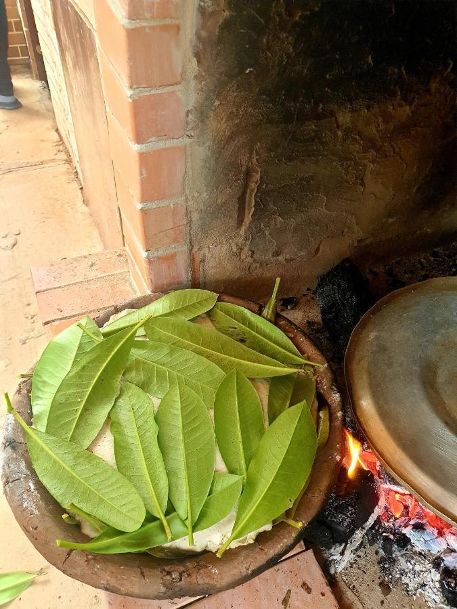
> Determine the length of the green leaf at [179, 530].
around 18.5 cm
> How much does the orange flame at [353, 454] measure along its longest side?
around 6.3 cm
